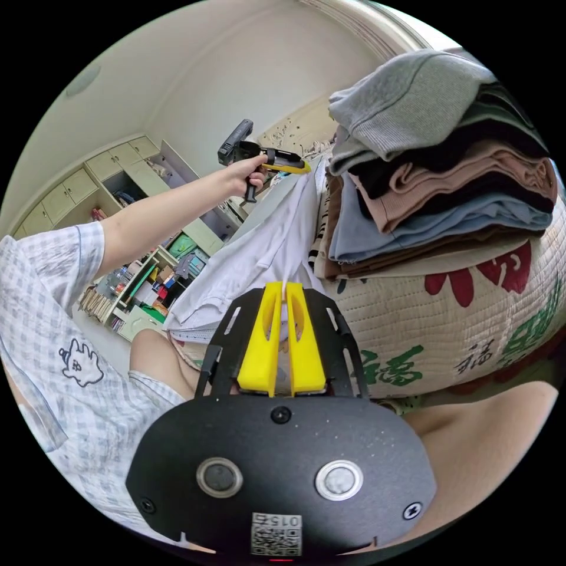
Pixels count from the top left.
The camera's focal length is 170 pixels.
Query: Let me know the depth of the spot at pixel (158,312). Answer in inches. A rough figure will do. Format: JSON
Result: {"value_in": 112}
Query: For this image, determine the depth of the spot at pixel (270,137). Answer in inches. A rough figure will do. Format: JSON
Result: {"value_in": 95}
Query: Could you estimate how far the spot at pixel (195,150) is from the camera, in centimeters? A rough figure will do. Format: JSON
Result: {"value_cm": 268}
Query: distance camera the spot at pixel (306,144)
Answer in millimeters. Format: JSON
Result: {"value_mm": 2450}
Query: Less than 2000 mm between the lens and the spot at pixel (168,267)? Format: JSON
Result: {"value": false}
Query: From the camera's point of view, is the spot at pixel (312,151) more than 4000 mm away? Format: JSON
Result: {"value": false}
